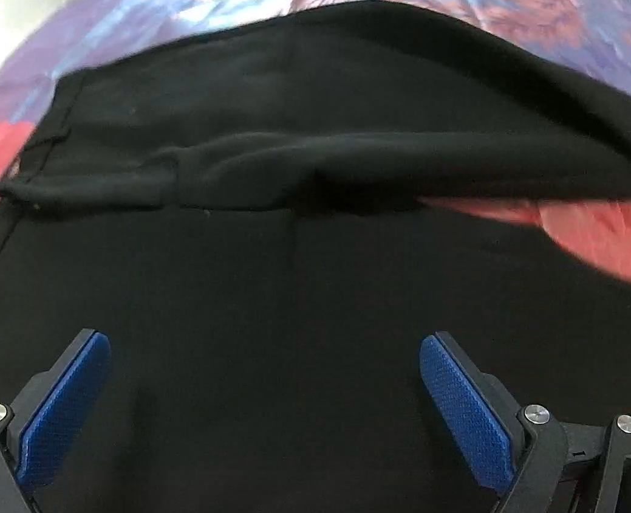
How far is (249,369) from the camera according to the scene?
140 millimetres

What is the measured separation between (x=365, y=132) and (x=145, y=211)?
12.4 cm

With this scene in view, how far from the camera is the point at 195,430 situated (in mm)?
129

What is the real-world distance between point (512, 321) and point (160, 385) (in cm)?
14.8

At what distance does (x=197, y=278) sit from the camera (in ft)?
0.529

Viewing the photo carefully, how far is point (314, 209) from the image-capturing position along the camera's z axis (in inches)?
6.87

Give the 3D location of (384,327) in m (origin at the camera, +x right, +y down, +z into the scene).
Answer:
(0.028, 0.028, 0.147)

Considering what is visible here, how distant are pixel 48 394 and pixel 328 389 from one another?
96mm

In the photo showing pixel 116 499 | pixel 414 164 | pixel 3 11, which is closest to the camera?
pixel 116 499

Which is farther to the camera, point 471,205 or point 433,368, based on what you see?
point 471,205

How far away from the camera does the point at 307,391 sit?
0.136m

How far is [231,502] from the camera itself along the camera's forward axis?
0.370ft

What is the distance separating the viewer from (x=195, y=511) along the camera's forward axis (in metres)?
0.110

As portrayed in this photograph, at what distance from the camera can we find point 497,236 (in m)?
0.162

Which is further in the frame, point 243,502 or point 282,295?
point 282,295

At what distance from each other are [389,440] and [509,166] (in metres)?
0.135

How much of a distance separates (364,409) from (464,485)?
50mm

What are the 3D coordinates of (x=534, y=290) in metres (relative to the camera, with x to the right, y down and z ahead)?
(0.098, 0.016, 0.147)

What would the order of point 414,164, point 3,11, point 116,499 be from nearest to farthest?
1. point 116,499
2. point 414,164
3. point 3,11

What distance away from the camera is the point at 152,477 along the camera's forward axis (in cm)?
11.7

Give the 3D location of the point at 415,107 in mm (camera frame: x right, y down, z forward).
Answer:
(61, -86, 205)

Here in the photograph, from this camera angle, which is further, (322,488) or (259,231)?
(259,231)

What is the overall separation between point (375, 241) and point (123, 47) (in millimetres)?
326
